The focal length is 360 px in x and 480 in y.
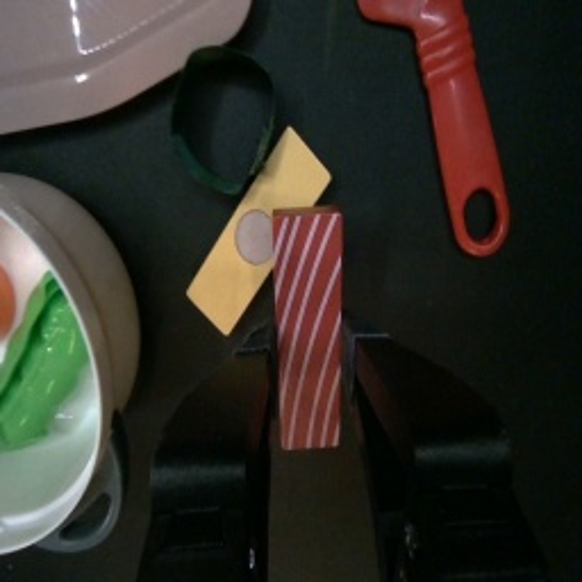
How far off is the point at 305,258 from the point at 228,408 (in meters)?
0.051

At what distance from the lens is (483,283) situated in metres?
0.200

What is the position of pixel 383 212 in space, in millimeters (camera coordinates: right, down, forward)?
(49, -31, 193)

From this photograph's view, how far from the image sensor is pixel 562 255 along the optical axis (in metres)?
0.197

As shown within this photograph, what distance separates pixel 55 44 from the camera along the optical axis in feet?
0.561

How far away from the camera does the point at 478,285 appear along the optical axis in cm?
20.1

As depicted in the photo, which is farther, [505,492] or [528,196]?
[528,196]

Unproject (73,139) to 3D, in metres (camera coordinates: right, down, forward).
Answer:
(-0.115, -0.059, 0.186)

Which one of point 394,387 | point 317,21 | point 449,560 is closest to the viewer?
point 449,560

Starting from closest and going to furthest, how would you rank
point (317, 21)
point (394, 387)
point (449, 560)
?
1. point (449, 560)
2. point (394, 387)
3. point (317, 21)

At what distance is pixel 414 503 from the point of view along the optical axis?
0.075 m

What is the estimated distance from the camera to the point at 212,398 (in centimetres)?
8.7

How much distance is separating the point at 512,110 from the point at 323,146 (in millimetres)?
98

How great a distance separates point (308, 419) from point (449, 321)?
11.2 centimetres

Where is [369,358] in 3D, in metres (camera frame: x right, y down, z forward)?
(0.022, 0.015, 0.103)

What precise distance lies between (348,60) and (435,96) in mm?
45

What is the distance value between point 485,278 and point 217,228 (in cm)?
15.1

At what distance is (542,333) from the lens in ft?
0.675

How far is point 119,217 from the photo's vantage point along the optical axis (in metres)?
0.193

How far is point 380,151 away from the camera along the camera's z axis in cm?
18.7

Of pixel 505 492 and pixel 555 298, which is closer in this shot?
pixel 505 492

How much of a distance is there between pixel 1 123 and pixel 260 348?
162 mm

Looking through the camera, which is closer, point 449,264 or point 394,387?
point 394,387
